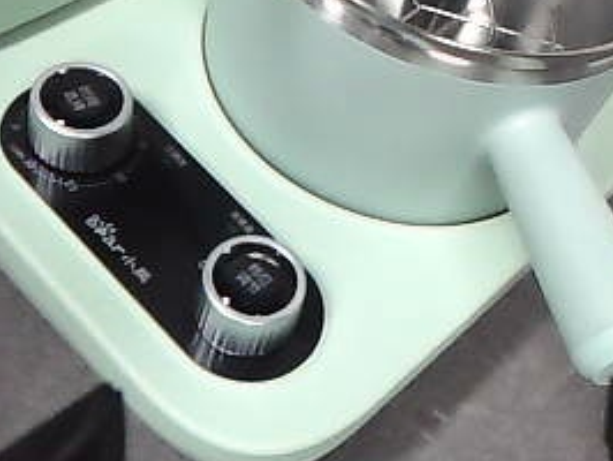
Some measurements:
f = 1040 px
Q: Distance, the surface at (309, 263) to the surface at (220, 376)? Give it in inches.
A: 2 inches
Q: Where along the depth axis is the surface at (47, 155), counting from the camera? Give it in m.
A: 0.35 meters
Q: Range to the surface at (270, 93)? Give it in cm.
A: 35 centimeters
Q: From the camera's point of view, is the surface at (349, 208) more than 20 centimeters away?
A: yes
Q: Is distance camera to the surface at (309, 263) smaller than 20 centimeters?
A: no
